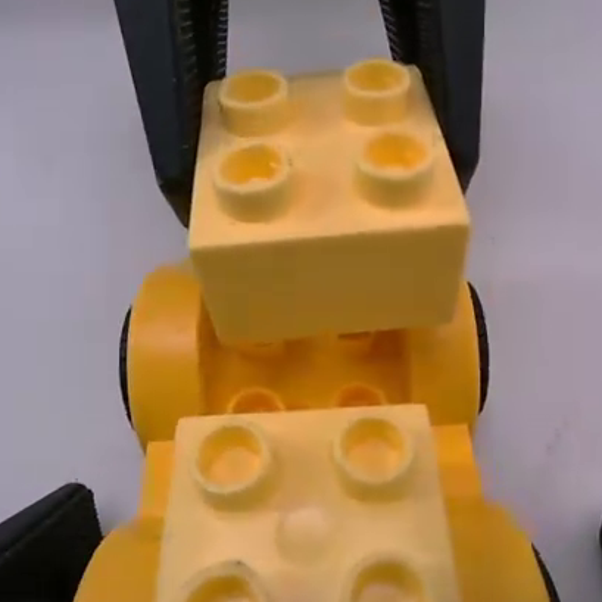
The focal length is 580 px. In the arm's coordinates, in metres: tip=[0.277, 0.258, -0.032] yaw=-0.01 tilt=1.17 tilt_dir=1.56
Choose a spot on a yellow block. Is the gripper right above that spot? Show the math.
Yellow block: pixel (324, 277)
Where the gripper would land: (349, 514)
Gap right in the image ≈ -0.003 m
Gap up in the image ≈ 0.012 m
Image right, in the arm's axes = (cos(yaw), sin(yaw)) = (cos(-0.01), sin(-0.01)) = (1.000, -0.010)
Image up, in the arm's axes = (-sin(yaw), cos(yaw)) = (0.010, 1.000)
Move = gap right × image right + gap up × image up = -0.003 × (1.000, -0.010) + 0.012 × (0.010, 1.000) = (-0.003, 0.012) m
New position = tip + move = (0.277, 0.258) + (-0.003, 0.012) = (0.274, 0.270) m
Distance to move = √((-0.003)² + 0.012²) = 0.012 m
Lined up (within 0.02 m)? 0.012 < 0.02, so yes
